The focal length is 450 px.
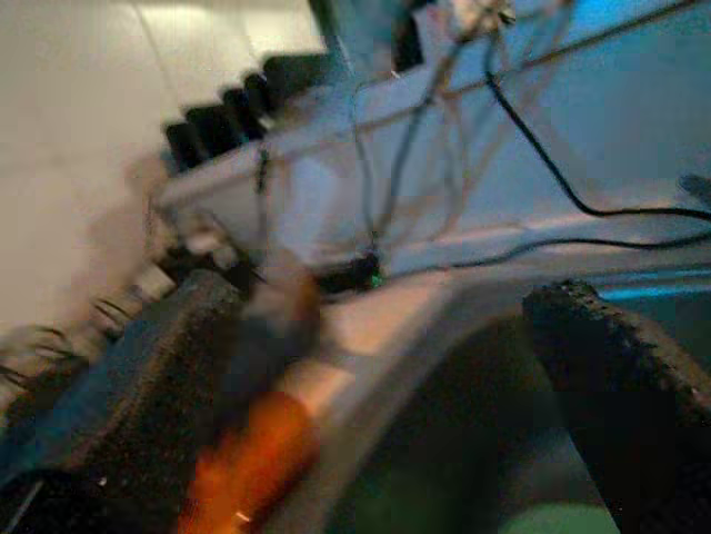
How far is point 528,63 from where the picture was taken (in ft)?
1.336

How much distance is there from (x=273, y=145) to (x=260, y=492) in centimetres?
46.7

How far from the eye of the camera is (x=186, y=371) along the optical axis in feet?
0.243

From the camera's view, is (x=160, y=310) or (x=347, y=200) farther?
(x=347, y=200)

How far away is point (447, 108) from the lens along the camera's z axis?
0.470 m

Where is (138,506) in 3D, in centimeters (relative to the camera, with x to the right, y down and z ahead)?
(-3.0, 3.5, 6.2)

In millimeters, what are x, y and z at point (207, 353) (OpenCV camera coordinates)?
(-26, 17, 81)

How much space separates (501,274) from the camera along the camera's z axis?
471mm

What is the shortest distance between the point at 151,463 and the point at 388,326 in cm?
40.4

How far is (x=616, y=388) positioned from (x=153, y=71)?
0.997 metres

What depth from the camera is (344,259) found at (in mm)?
631

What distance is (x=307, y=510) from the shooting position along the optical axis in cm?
26.0

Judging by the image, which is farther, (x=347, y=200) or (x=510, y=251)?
(x=347, y=200)

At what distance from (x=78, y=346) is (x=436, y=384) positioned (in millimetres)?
658

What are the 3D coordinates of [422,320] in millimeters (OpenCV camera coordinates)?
(73, 63, 447)

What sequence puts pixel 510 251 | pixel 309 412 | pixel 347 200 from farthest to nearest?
pixel 347 200 → pixel 510 251 → pixel 309 412

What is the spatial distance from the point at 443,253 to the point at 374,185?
0.396ft

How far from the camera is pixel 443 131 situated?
1.592 feet

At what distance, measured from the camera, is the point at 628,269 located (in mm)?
387

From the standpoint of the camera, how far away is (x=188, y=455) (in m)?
0.075

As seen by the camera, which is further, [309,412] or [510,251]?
[510,251]

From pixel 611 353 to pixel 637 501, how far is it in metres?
0.023

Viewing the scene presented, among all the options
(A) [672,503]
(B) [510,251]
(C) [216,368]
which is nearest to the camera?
(A) [672,503]
